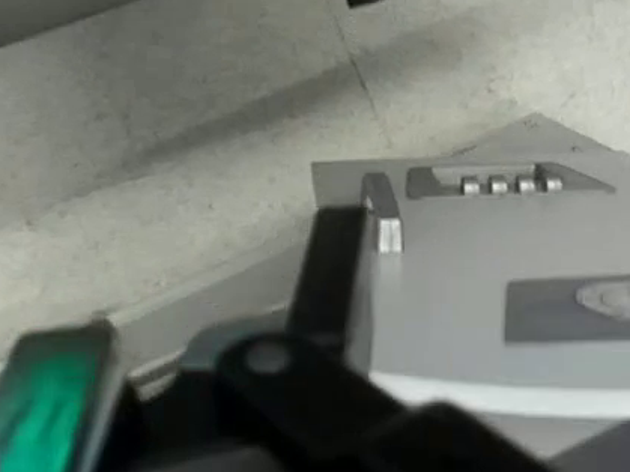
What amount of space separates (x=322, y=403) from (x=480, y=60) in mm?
1161

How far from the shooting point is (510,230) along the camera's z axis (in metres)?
0.599

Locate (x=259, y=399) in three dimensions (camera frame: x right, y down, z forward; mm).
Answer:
(-5, 15, 109)

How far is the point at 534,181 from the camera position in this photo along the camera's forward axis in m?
0.741

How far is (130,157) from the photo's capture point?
1.256m

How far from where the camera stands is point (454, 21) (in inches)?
48.22

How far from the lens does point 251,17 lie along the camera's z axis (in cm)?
122.6

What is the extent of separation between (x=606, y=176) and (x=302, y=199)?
54.8cm

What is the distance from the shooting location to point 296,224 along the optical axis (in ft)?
4.163

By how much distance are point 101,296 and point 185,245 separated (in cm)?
10.7

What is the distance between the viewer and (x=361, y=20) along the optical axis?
4.023ft

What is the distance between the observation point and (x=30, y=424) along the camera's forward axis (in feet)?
0.344

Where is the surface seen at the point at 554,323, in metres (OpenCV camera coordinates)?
(0.094, 0.035, 0.431)

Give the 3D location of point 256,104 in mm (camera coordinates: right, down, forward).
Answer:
(-64, -148, 1245)

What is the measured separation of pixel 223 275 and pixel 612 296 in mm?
766

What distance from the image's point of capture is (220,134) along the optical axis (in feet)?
4.106
